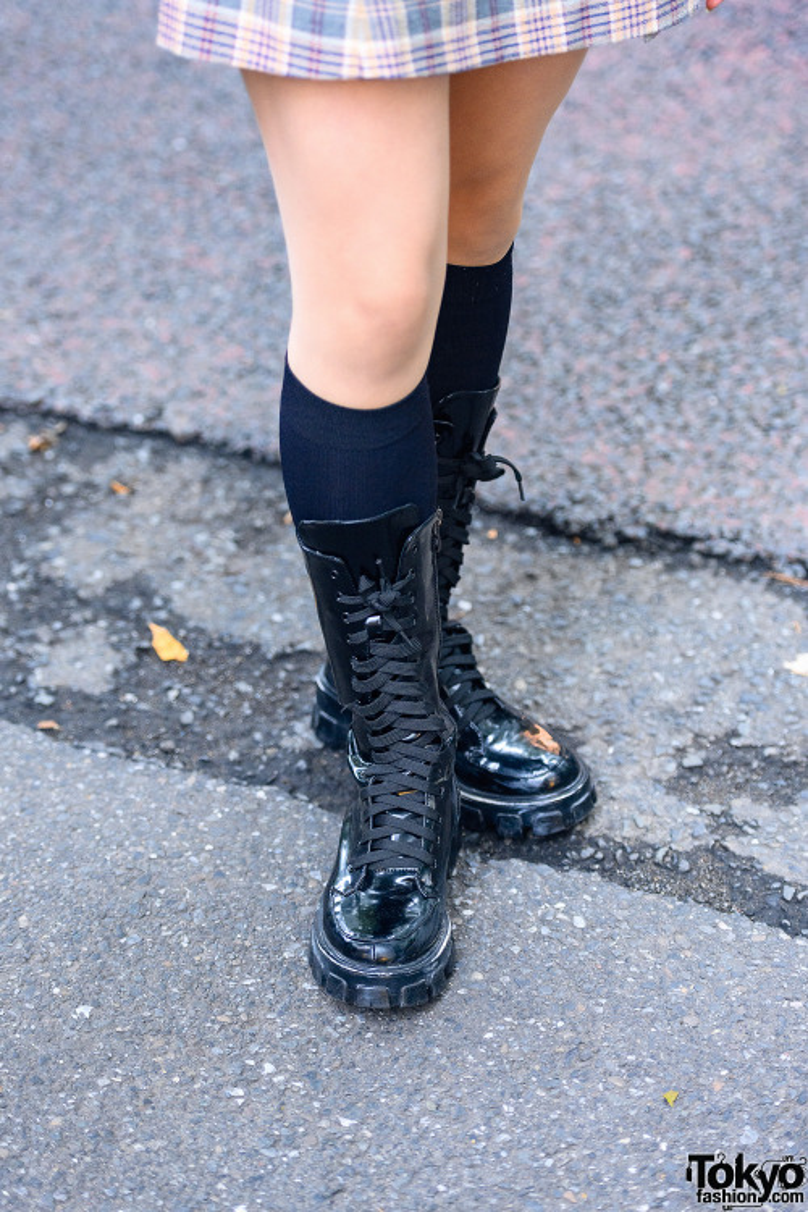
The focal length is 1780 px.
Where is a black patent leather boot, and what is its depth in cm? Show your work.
Location: (385, 763)
Endpoints: (380, 516), (395, 1005)
Apparent size = √((395 − 380)² + (1005 − 516)²) = 489 px
Real size ≈ 33.9 cm
Distance from the camera = focal length × real size / apparent size = 1780 × 33.9 / 489 = 123.4 cm
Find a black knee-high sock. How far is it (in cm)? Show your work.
Location: (356, 456)
Endpoints: (281, 446), (437, 466)
Apparent size = √((437 − 281)² + (466 − 446)²) = 157 px
Real size ≈ 10.3 cm
Distance from the camera = focal length × real size / apparent size = 1780 × 10.3 / 157 = 116.8 cm
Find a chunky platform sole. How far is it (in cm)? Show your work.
Location: (471, 800)
Endpoints: (312, 719), (574, 826)
Apparent size = √((574 − 312)² + (826 − 719)²) = 283 px
Real size ≈ 21.5 cm
Distance from the camera = focal length × real size / apparent size = 1780 × 21.5 / 283 = 135.2 cm
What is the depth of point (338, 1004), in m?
1.235
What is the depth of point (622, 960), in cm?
126.1
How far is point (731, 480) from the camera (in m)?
1.723
